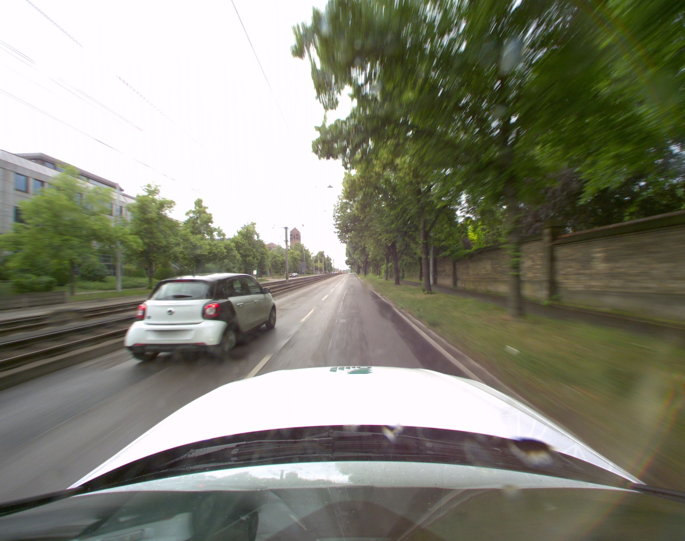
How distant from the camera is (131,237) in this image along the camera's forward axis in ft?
67.8

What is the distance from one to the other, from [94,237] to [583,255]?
30.3m

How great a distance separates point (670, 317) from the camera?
5799 mm

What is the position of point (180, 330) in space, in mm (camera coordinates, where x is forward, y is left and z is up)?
(3534, 2299, -844)

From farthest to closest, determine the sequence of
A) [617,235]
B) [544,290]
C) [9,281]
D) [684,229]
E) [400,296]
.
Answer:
[9,281], [400,296], [544,290], [617,235], [684,229]

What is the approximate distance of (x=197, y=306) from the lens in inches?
148

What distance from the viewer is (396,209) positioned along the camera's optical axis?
14.2 m

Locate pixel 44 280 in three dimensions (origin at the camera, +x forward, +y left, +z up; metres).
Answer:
(20.56, 24.32, -0.90)

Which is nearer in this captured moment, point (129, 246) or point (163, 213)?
point (129, 246)

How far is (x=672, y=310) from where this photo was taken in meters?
5.94

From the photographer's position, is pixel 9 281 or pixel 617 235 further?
pixel 9 281

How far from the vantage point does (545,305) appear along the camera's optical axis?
871 cm

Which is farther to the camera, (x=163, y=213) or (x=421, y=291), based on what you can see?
(x=163, y=213)

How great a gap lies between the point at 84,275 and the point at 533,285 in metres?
38.4

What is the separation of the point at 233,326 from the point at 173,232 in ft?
95.2

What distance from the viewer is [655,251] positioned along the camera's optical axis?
6.31m

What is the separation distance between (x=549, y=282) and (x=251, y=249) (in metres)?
49.0

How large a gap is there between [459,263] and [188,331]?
17362 mm

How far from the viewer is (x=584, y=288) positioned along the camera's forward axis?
26.9 ft

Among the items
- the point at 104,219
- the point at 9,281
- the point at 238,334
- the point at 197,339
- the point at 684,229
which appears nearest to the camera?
the point at 197,339

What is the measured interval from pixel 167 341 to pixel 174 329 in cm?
19

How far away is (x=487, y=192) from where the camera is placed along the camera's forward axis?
21.4 ft

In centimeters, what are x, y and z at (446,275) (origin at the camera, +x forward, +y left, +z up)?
(2003, -777, -52)
